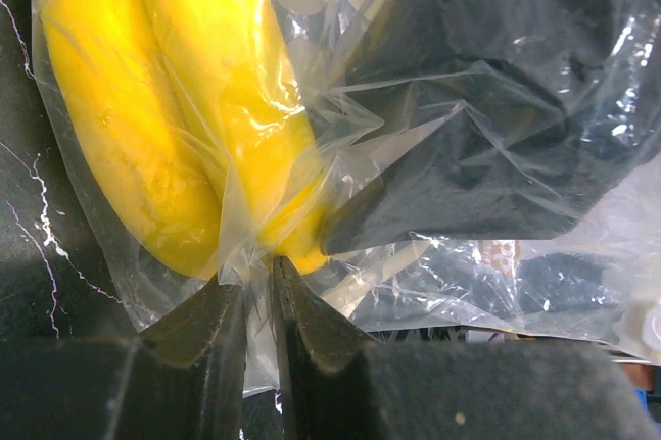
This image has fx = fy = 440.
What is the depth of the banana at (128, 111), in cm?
13.0
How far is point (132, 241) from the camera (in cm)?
14.9
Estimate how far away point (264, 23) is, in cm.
12.3
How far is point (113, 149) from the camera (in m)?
0.128
